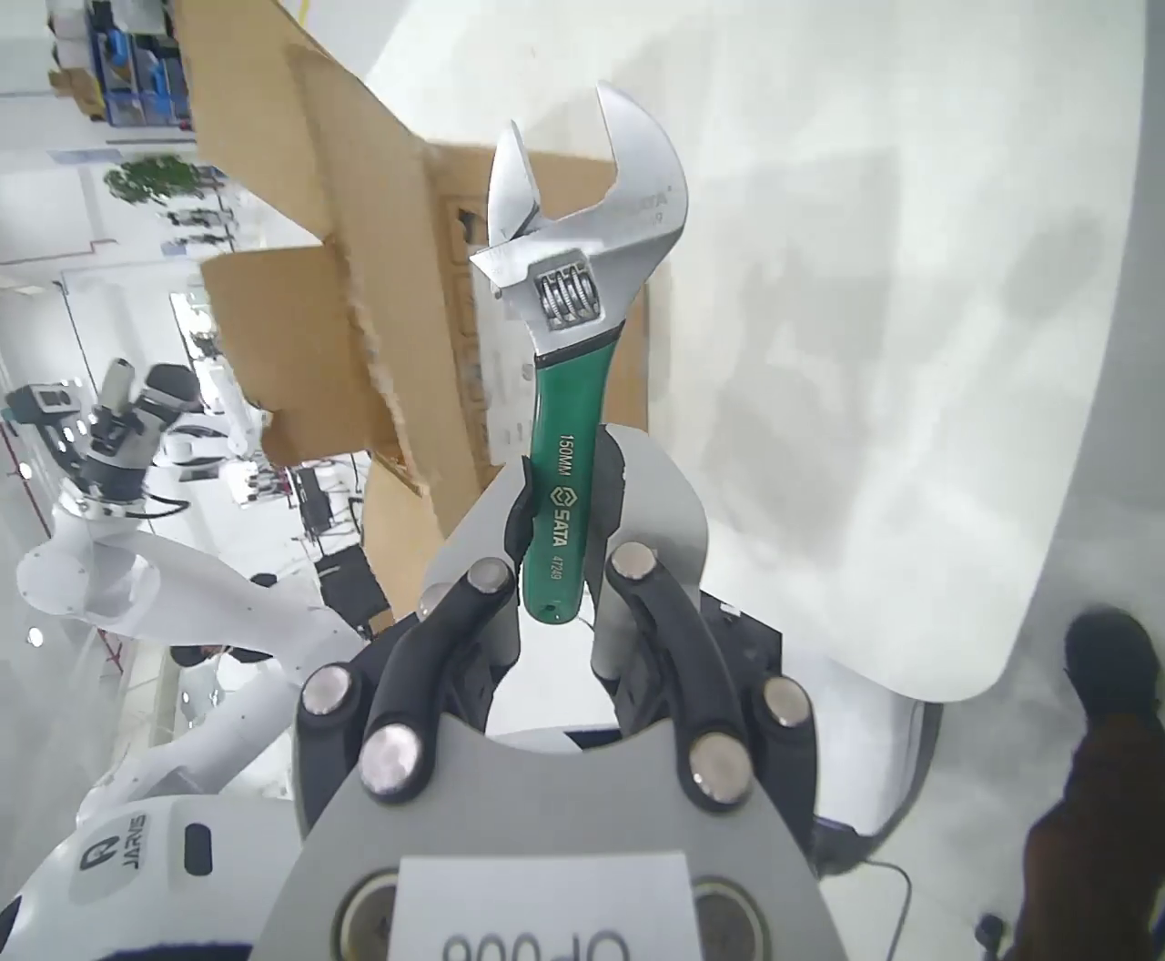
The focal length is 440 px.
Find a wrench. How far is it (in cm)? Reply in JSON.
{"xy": [583, 301], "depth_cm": 10.8}
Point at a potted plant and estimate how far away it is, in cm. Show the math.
Location: (151, 177)
Edges: (107, 185), (211, 174)
Size in the image = sqrt((211 - 107)^2 + (185 - 174)^2) = 105 px
Real size ≈ 108.6 cm
Depth = focal length * real size / size in the image = 440 * 108.6 / 105 = 455.1 cm
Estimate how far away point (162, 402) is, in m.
0.46
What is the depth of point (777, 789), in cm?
5.8
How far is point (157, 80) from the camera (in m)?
3.67
